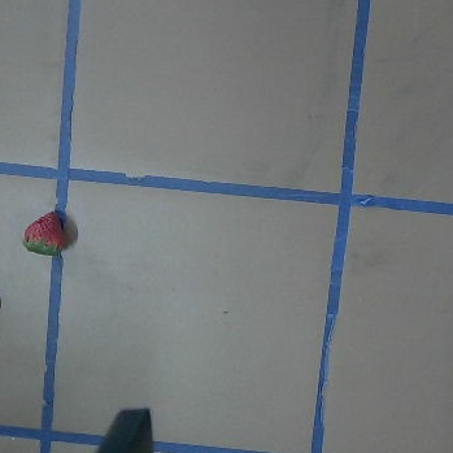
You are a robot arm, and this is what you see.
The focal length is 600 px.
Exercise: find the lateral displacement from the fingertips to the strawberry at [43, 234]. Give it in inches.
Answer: left: 8.4
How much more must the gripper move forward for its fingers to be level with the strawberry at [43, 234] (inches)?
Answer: 13.1
